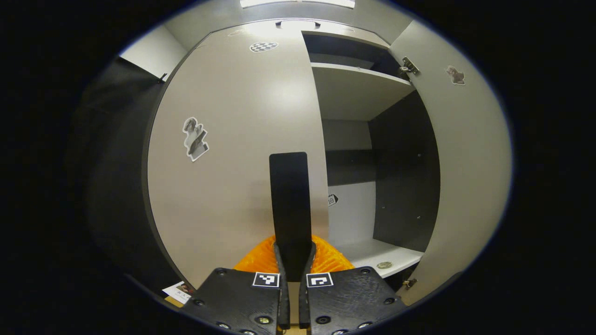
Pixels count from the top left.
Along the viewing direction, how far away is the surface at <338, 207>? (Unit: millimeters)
451 millimeters.
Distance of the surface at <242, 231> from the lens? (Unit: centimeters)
13.2 centimeters.
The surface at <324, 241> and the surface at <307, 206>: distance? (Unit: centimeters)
4.6 centimeters.
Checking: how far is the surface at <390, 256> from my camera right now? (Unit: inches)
9.7 inches.
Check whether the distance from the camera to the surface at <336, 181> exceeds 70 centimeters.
No.
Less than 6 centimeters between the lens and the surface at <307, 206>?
No.
